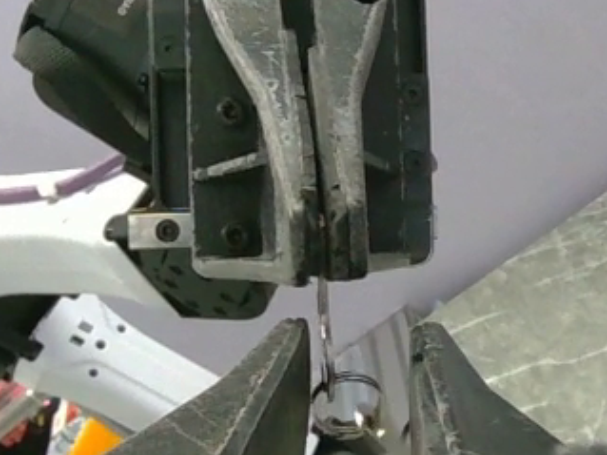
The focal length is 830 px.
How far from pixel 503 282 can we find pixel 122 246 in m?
0.514

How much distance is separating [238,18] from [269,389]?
0.318 ft

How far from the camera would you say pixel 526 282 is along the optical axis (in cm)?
78.0

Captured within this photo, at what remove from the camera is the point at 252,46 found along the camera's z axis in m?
0.173

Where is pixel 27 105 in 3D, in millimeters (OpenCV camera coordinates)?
(-236, -105, 743)

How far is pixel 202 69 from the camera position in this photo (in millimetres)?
201

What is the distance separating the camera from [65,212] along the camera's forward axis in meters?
0.406

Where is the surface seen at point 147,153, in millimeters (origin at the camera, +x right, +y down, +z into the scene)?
(-58, -28, 323)

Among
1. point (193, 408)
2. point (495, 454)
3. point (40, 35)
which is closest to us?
point (495, 454)

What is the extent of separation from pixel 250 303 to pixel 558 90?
51.2 centimetres

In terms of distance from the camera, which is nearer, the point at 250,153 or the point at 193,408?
the point at 193,408

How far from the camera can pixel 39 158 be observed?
767 millimetres

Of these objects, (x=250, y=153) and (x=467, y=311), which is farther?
(x=467, y=311)

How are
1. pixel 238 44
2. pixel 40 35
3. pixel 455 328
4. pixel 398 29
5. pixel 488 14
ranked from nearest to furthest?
pixel 238 44 → pixel 398 29 → pixel 40 35 → pixel 488 14 → pixel 455 328

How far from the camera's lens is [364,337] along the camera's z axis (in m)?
0.898

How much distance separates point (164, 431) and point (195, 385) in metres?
0.476

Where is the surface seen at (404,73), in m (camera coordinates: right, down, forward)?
(0.027, -0.041, 0.217)

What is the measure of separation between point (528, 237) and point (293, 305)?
0.838 ft

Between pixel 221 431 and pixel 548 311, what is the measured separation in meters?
0.678

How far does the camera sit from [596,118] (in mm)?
775

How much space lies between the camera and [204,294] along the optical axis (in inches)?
13.97

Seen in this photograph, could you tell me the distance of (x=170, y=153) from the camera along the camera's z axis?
0.729ft

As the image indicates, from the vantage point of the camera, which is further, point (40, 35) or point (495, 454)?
point (40, 35)
